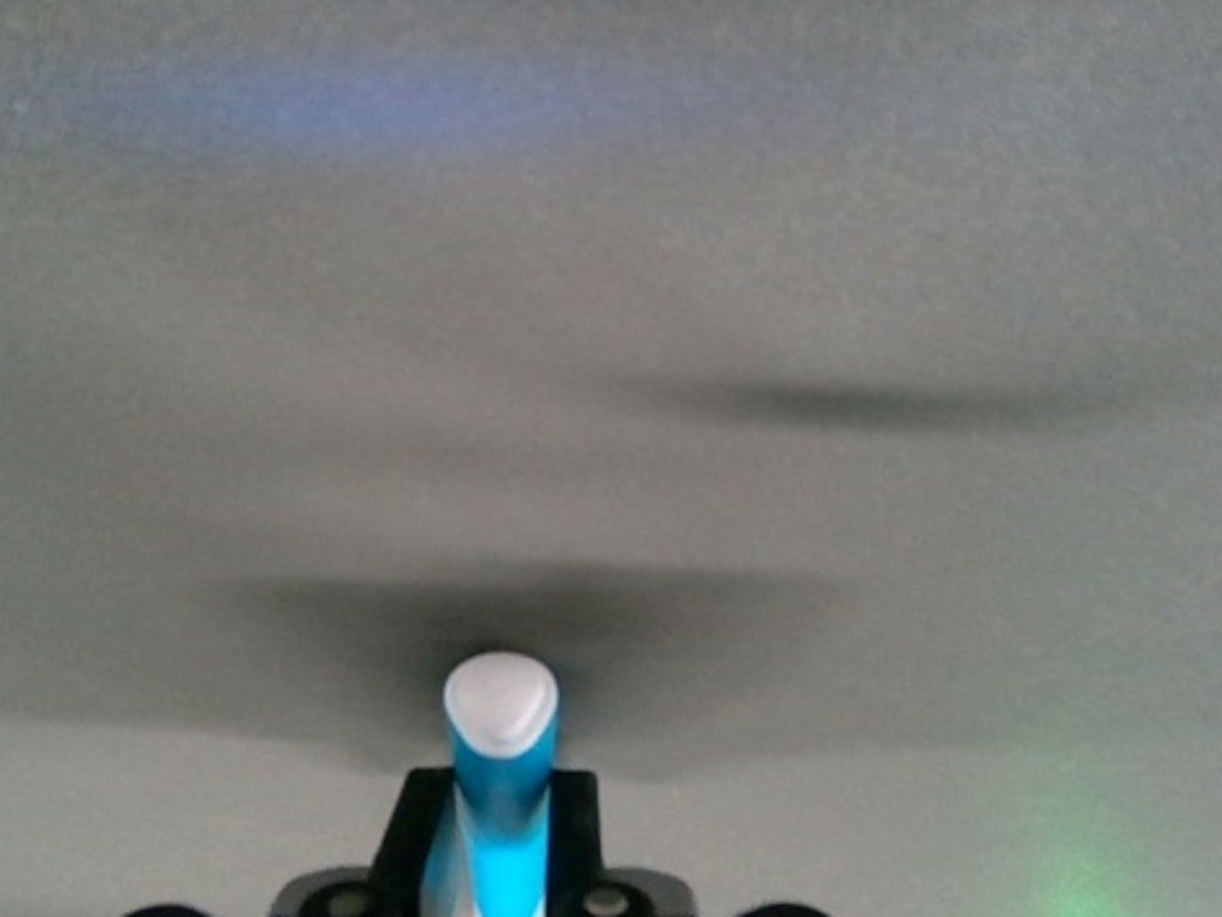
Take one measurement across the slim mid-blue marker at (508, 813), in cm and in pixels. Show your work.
Actual span ≈ 1.4 cm
Edges: (459, 813), (550, 813)
Span in the image = 550 - 459 = 91 px
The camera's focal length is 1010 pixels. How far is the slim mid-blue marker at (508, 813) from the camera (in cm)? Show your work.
Distance = focal length × actual span / span in the image = 1010 × 1.4 / 91 = 15.5 cm
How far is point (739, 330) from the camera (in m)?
0.089
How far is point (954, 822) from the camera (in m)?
0.186
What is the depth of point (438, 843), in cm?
14.6
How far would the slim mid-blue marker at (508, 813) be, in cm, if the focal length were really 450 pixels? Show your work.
Distance = focal length × actual span / span in the image = 450 × 1.4 / 91 = 6.9 cm
